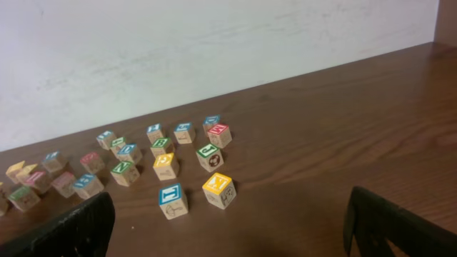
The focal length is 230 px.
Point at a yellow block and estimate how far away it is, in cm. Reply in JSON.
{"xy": [218, 182], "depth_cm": 30.1}
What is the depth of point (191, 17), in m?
0.530
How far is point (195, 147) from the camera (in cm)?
44.0
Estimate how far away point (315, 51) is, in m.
0.596
